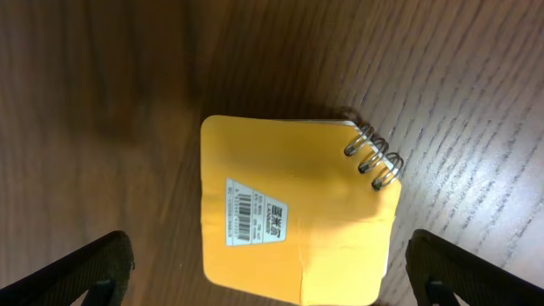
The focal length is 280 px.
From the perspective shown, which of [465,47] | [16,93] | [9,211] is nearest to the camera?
[465,47]

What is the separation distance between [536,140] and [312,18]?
0.10 meters

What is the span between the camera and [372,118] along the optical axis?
114mm

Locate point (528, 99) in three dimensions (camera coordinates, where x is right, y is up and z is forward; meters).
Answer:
(0.095, 0.020, 0.105)

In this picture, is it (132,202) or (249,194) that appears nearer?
(249,194)

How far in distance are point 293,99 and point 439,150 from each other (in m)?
0.06

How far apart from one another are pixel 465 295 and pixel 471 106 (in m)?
0.07

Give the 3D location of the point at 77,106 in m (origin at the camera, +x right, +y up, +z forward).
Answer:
(-0.090, 0.021, 0.127)

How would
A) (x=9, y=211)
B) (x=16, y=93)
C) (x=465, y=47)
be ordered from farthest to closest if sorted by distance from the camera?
(x=9, y=211), (x=16, y=93), (x=465, y=47)

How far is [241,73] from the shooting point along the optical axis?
0.373 ft

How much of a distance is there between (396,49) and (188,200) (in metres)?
0.11

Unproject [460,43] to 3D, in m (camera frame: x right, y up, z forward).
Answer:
(0.068, 0.040, 0.101)

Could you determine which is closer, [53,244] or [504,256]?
[504,256]

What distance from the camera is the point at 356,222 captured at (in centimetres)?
11.0

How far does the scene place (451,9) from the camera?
98mm

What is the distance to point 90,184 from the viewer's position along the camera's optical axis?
0.466ft

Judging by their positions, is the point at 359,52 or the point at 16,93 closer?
the point at 359,52

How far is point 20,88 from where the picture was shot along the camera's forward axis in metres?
0.13

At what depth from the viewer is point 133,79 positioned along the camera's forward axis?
0.392 feet

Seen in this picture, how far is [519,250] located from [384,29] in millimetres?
116

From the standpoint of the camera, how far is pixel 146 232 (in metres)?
0.15

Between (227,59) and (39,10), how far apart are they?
8.2 centimetres

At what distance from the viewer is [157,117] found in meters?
0.12
